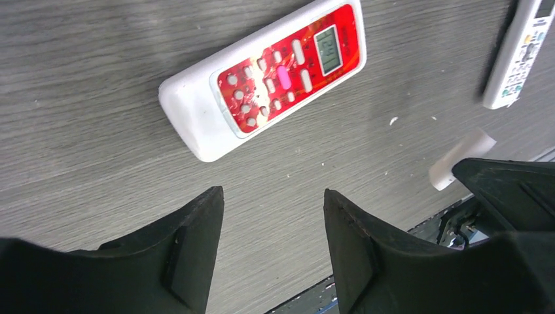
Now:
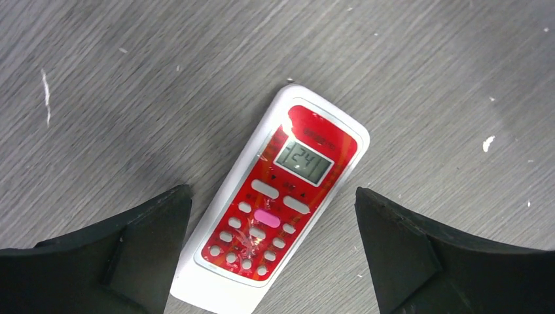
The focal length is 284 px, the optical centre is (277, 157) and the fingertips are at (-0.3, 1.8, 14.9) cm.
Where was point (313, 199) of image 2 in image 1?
[316, 84]
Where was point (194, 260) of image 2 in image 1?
[209, 80]
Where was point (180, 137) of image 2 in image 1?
out of view
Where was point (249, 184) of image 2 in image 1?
[291, 40]
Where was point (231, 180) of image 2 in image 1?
[282, 26]
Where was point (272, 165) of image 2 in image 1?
[312, 37]
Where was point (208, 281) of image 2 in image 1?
[206, 107]
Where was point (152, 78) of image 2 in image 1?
out of view
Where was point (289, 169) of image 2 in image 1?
[318, 49]
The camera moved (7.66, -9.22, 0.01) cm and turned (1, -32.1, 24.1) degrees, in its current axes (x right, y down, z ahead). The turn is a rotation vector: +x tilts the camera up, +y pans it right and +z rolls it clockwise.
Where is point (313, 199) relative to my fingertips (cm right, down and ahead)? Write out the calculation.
In image 1: (316, 84)
Lens distortion: small
Corrected for the turn = (316, 84) rotated by (-1, 32.1, -24.1) degrees = (461, 22)
Disparity in y = 22 - 199 = -177 px
Pixels from centre = 22 - 157 = -135 px
Depth = (focal length · move down - pixels from centre · move ahead) / disparity = (284 · (-9.22) - (-135) · 0.01) / (-177) = (-2618.48 - (-1.35)) / (-177) = -2617.13 / (-177) = 14.8 cm
Right of the camera = (x - centre x) · depth / focal length = (313 - 277) · 14.8 / 284 = 1.9 cm
Down from the camera = (y - centre y) · depth / focal length = (199 - 157) · 14.8 / 284 = 2.2 cm
From the fingertips = (right, down, depth) - fingertips = (1.9, 2.2, 14.8) - (-0.3, 1.8, 14.9) = (2.2, 0.4, -0.1) cm
Would closing now pinch that exact spot? maybe
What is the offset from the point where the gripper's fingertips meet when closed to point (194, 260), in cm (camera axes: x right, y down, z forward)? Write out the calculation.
In image 1: (209, 80)
Lens distortion: small
Corrected for the turn = (209, 80) rotated by (-1, 32.1, -24.1) degrees = (343, 86)
Disparity in y = 86 - 260 = -174 px
Pixels from centre = 86 - 157 = -71 px
Depth = (focal length · move down - pixels from centre · move ahead) / disparity = (284 · (-9.22) - (-71) · 0.01) / (-174) = (-2618.48 - (-0.71)) / (-174) = -2617.77 / (-174) = 15.0 cm
Right of the camera = (x - centre x) · depth / focal length = (194 - 277) · 15.0 / 284 = -4.4 cm
Down from the camera = (y - centre y) · depth / focal length = (260 - 157) · 15.0 / 284 = 5.4 cm
From the fingertips = (right, down, depth) - fingertips = (-4.4, 5.4, 15.0) - (-0.3, 1.8, 14.9) = (-4.1, 3.6, 0.1) cm
Would closing now pinch that exact spot? no
